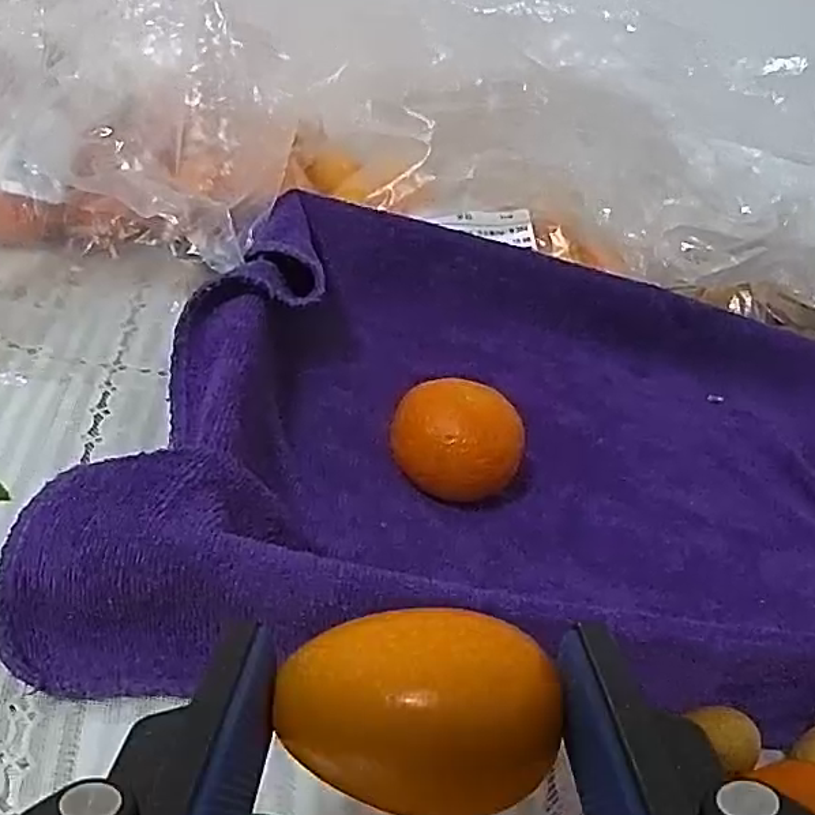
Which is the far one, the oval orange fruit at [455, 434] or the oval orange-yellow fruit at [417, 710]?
the oval orange fruit
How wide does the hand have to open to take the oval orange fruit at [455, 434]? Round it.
roughly 0.04 m
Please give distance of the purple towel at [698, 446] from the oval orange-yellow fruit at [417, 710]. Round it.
roughly 0.25 m
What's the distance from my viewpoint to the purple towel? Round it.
roughly 0.33 m
